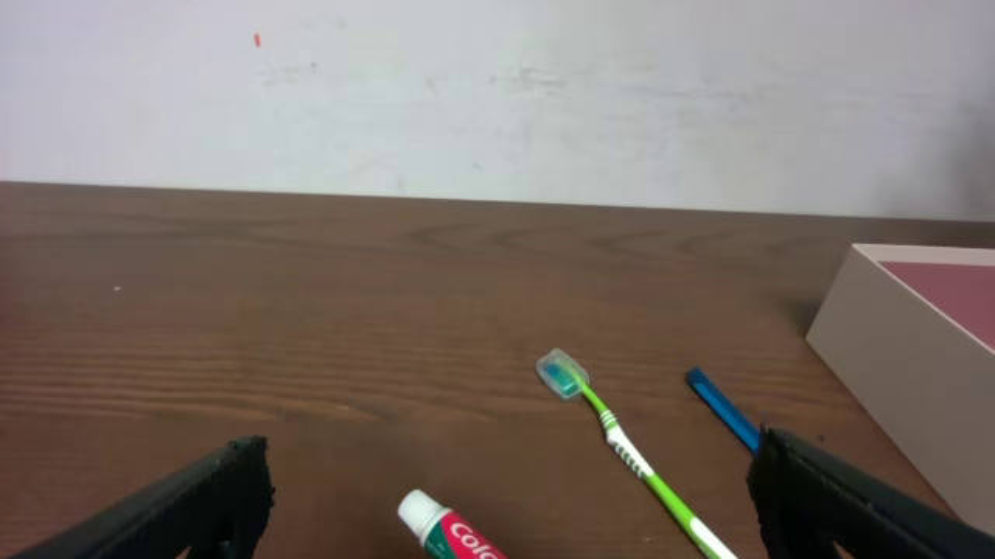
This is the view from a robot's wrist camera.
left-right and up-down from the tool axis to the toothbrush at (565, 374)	0.04 metres to the right, then 0.14 metres down
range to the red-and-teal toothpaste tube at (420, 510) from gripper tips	0.17 metres
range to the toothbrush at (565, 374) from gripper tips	0.26 metres
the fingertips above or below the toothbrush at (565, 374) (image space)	below
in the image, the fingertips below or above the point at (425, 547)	above
